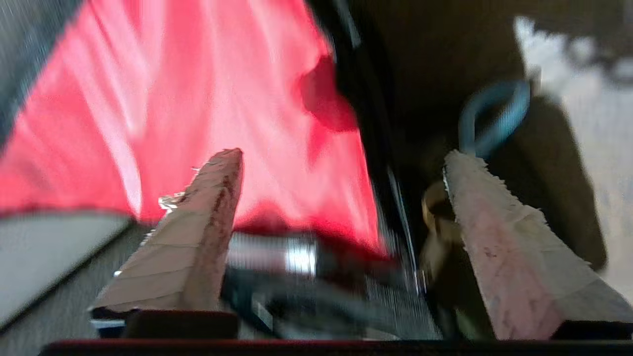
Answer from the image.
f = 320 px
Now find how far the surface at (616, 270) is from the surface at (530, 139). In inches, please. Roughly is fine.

6

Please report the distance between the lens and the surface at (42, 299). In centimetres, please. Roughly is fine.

53

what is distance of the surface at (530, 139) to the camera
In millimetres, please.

226

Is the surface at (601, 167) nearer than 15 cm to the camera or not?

No.

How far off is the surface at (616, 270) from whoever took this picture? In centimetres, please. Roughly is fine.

26

